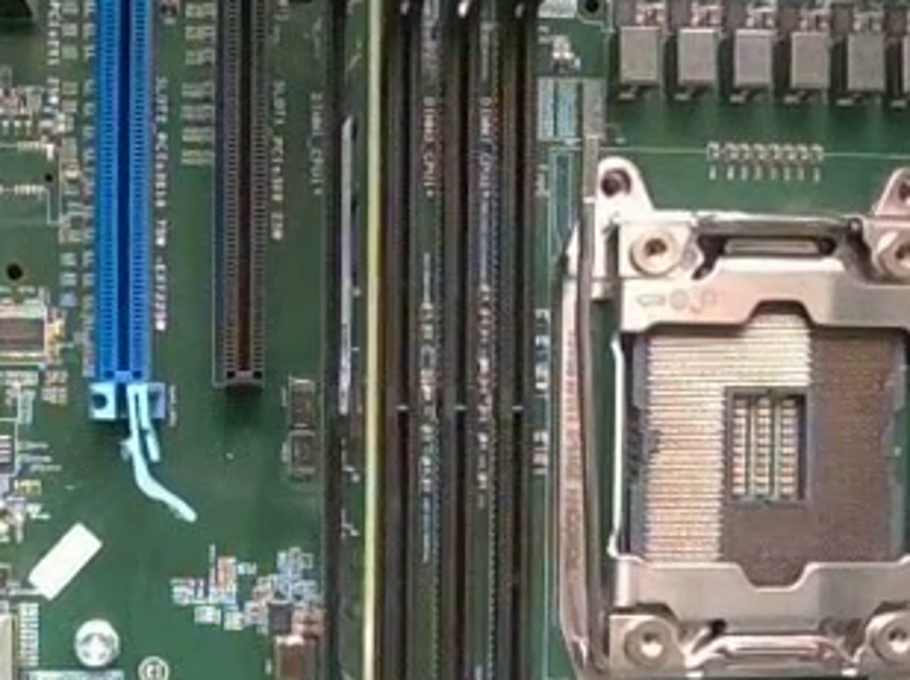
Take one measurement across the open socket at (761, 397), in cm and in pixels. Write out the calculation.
Real size ~ 8.4 cm
Edge pixels: (760, 214), (764, 679)
Size in the image = sqrt((764 - 760)**2 + (679 - 214)**2) = 465 px
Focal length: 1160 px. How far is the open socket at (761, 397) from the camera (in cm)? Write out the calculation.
Depth = focal length * real size / size in the image = 1160 * 8.4 / 465 = 21.0 cm
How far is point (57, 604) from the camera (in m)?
0.205
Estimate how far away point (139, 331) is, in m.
0.198
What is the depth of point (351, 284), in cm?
20.4
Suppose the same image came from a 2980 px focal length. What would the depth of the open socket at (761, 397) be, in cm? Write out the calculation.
Depth = focal length * real size / size in the image = 2980 * 8.4 / 465 = 53.8 cm
